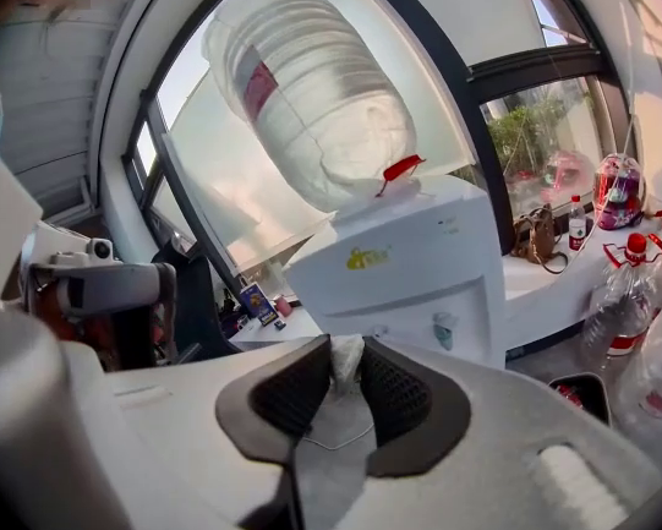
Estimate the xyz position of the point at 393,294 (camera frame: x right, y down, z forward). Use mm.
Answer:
(80, 39, 231)

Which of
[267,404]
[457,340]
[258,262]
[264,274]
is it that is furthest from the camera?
[264,274]

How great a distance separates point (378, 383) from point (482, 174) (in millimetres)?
757

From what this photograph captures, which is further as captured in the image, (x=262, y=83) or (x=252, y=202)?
(x=252, y=202)

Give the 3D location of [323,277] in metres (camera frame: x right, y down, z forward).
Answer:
(-0.010, 0.017, 0.255)

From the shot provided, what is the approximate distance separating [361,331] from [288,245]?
0.880 meters

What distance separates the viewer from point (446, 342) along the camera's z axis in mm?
221

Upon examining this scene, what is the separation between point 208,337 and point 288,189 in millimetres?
818

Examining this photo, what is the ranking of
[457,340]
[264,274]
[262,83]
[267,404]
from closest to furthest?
1. [267,404]
2. [262,83]
3. [457,340]
4. [264,274]

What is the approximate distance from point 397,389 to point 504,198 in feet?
2.577

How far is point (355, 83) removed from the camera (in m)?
0.165

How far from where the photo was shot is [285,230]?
104.2cm

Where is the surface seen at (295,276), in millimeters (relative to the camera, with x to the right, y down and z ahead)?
(-53, 17, 276)

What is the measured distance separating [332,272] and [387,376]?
17.4cm

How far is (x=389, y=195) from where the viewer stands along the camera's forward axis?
0.234m

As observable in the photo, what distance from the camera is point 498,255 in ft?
0.521

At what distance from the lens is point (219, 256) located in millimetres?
1282

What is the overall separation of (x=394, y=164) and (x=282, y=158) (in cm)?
16.4

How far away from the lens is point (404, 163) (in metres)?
0.221

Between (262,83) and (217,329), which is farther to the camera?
(217,329)

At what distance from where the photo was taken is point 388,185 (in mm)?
226

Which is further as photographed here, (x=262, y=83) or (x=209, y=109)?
(x=209, y=109)

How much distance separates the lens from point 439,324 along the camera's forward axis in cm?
21.6
